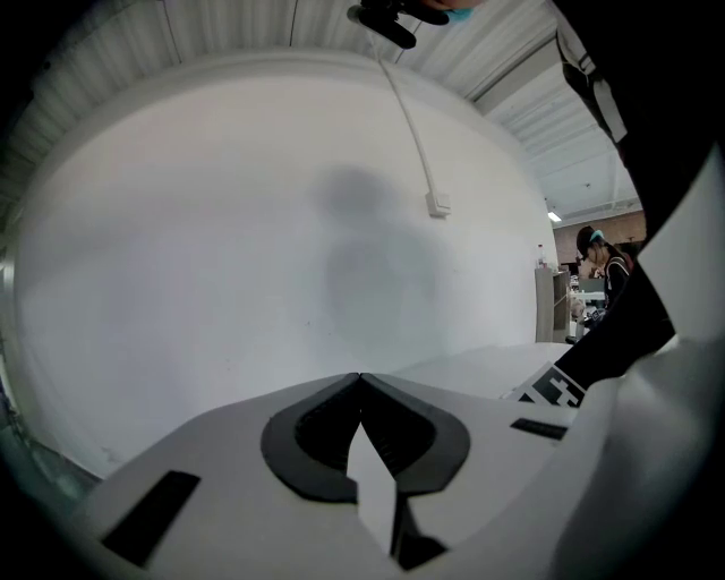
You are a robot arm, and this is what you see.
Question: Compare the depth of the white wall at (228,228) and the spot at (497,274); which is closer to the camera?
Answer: white wall at (228,228)

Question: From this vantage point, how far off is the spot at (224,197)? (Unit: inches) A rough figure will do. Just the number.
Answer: 15

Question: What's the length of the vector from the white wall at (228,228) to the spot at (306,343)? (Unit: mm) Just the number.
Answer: 382

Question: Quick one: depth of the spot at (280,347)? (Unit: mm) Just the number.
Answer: 422

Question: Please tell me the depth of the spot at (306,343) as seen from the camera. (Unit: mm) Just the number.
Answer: 444

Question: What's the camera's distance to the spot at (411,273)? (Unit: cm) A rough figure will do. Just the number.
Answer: 55

